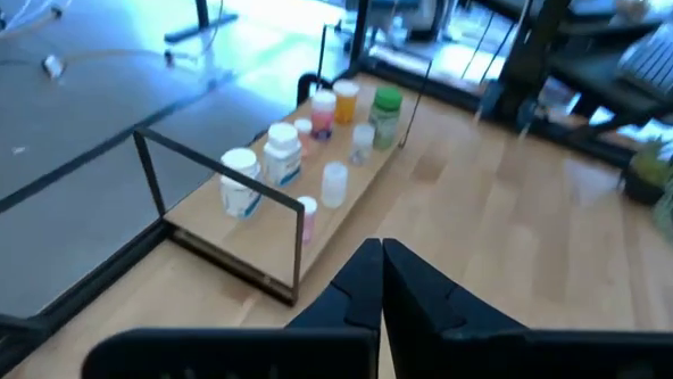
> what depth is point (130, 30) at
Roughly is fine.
About 246 centimeters.
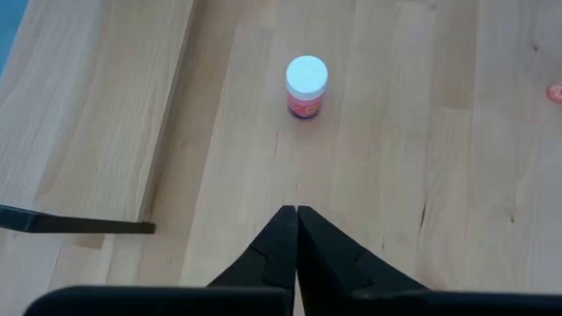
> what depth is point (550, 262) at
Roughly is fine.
About 34 centimeters.
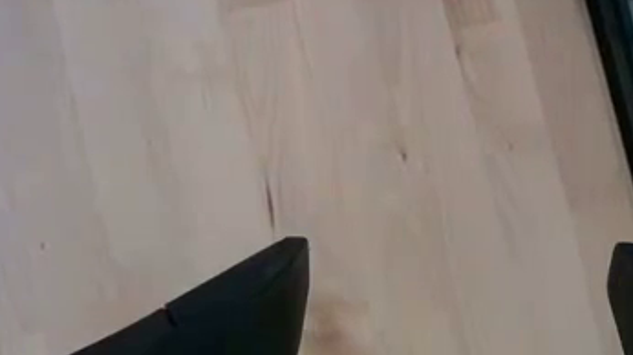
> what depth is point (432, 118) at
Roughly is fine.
About 38 centimeters.
